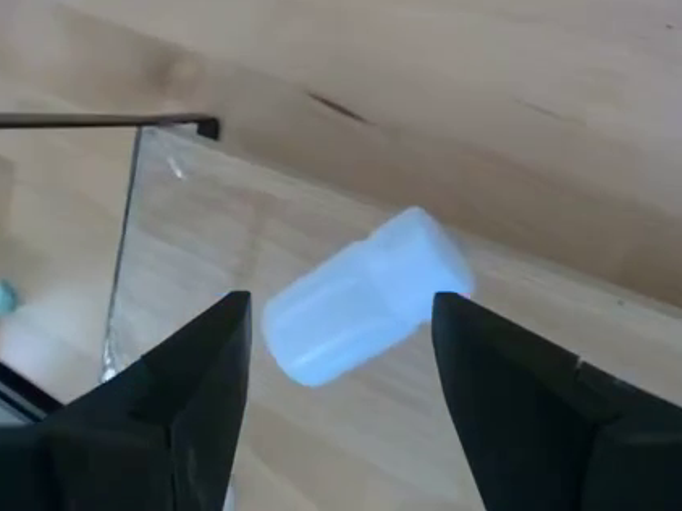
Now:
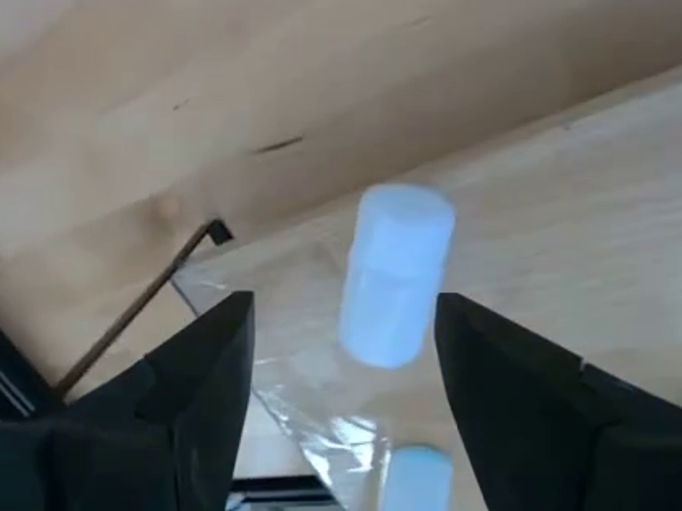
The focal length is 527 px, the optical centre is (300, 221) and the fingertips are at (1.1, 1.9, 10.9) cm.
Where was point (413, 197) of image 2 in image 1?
[451, 249]
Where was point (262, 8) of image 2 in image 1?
out of view
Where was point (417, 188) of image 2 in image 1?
[455, 244]
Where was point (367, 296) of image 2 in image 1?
[331, 296]
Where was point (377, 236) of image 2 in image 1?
[393, 253]
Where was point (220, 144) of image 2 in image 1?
[286, 59]
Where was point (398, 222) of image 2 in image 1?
[425, 257]
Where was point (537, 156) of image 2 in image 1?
[576, 303]
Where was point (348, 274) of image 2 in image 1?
[325, 262]
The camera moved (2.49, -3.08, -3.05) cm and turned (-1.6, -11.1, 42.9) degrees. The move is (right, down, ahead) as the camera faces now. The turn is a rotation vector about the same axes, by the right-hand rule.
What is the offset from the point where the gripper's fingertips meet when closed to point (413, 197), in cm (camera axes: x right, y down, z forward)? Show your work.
In image 1: (451, 249)
Lens distortion: small
With the camera's turn undone = (451, 249) rotated by (1.6, 11.1, -42.9) degrees = (531, 80)
Parallax in x = 531 - 413 = 118 px
Pixels from centre = 531 - 300 = 231 px
Depth = (focal length * move right - pixels from centre * move ahead) / parallax = (527 * 2.49 - 231 * (-3.05)) / 118 = (1312.23 - (-704.55)) / 118 = 2016.78 / 118 = 17.1 cm
Right of the camera = (x - centre x) * depth / focal length = (413 - 300) * 17.1 / 527 = 3.7 cm
Down from the camera = (y - centre y) * depth / focal length = (197 - 221) * 17.1 / 527 = -0.8 cm
Offset = (right, down, depth) - fingertips = (3.7, -0.8, 17.1) - (1.1, 1.9, 10.9) = (2.6, -2.7, 6.2) cm
Between the fingers? no
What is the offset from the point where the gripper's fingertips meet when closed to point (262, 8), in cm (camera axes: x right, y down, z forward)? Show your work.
In image 1: out of view, so can't triangulate
Depth by eye ≈ 21.4 cm
Right of the camera = (x - centre x) * depth / focal length = (262 - 300) * 21.4 / 527 = -1.5 cm
Down from the camera = (y - centre y) * depth / focal length = (8 - 221) * 21.4 / 527 = -8.6 cm
Offset = (right, down, depth) - fingertips = (-1.5, -8.6, 21.4) - (1.1, 1.9, 10.9) = (-2.6, -10.5, 10.5) cm
Between the fingers? no
